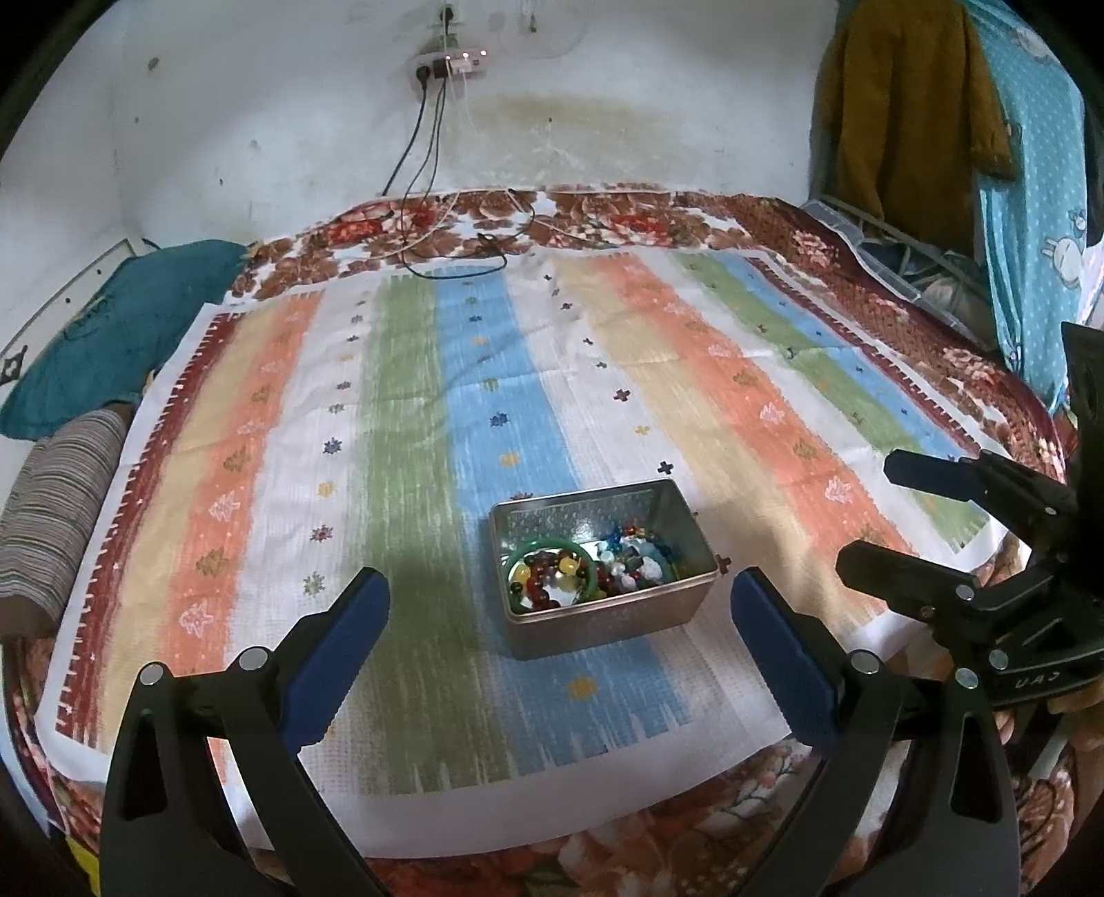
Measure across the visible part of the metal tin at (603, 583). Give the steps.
Physical size ~ 11.1 cm
Opposite edges: (584, 490), (616, 641)
Size in the image = sqrt((616 - 584)**2 + (641 - 490)**2) = 154 px
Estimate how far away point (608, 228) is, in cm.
88.6
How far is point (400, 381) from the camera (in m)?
0.50
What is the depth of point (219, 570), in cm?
28.9
